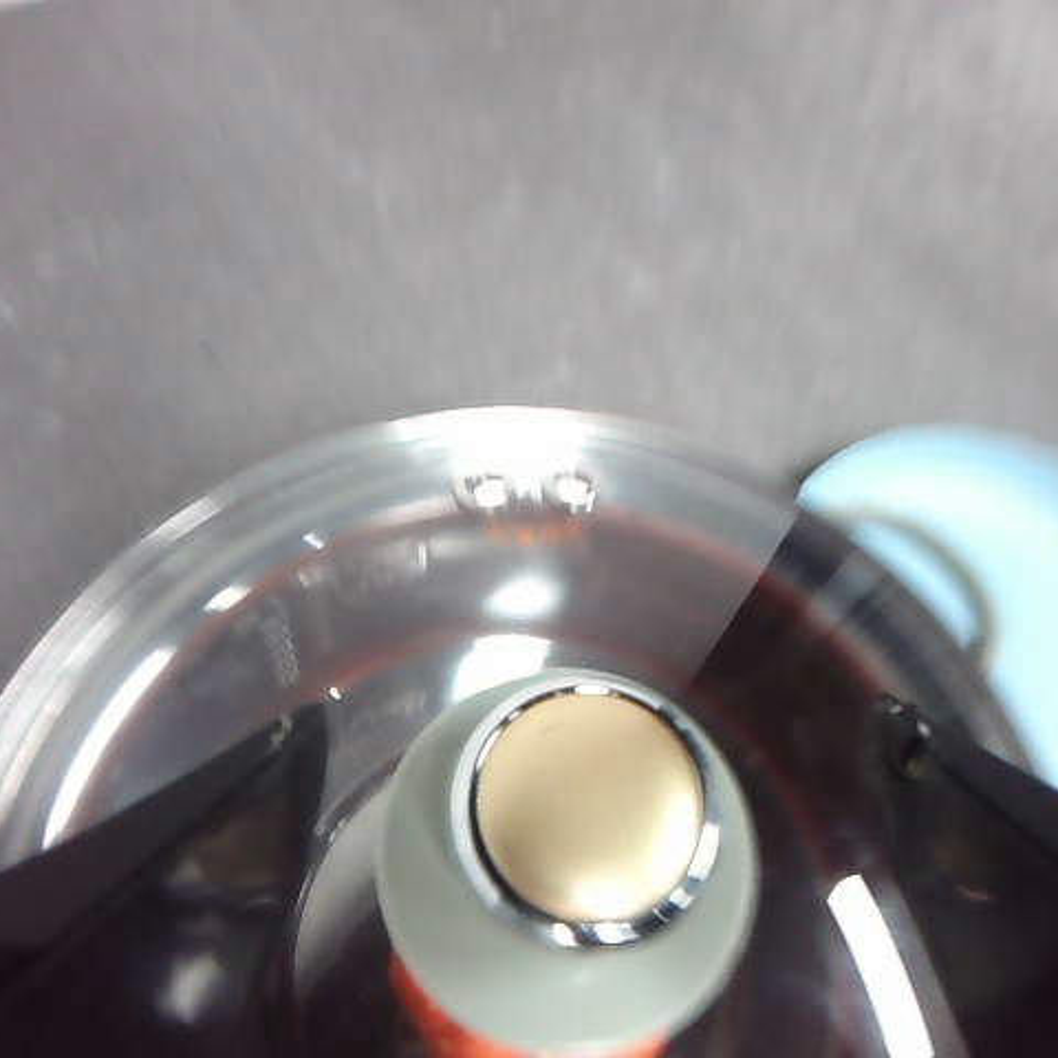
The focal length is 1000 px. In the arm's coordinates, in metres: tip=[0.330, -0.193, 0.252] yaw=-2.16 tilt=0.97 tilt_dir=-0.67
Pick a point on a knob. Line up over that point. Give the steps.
Knob: at (585, 805)
Spot straight below the gripper: (570, 881)
Error right in the picture ≈ 0.002 m
Error up in the picture ≈ 0.012 m
Picture right, in the arm's axes = (cos(yaw), sin(yaw)) = (cos(-2.16), sin(-2.16)) = (-0.556, -0.831)
Picture up, in the arm's axes = (-sin(yaw), cos(yaw)) = (0.831, -0.556)
Move = error right * picture right + error up * picture up = 0.002 * (-0.556, -0.831) + 0.012 * (0.831, -0.556) = (0.009, -0.008) m
New position = tip + move = (0.330, -0.193) + (0.009, -0.008) = (0.339, -0.201) m
Distance to move = sqrt(0.009^2 + (-0.008)^2) = 0.012 m
Lined up before moving (within 0.02 m)? 0.012 < 0.02, so yes
